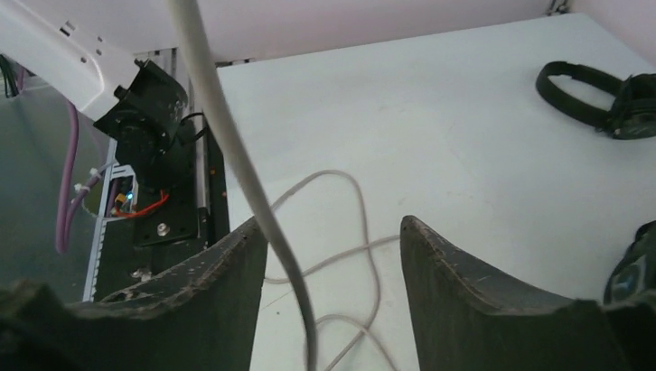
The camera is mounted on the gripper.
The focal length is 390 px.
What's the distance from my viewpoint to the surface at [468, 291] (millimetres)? The surface at [468, 291] sits 76 mm from the camera.
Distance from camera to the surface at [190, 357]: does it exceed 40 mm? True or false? true
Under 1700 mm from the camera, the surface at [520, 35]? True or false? true
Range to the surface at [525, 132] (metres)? From where the picture was taken, the surface at [525, 132] is about 0.535 m away.
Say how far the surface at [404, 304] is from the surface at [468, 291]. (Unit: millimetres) The Euclidean distance from the surface at [404, 304] to the surface at [468, 291] measures 336 mm.
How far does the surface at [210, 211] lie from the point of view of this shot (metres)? The estimated depth of the surface at [210, 211] from the camera is 0.477 m.
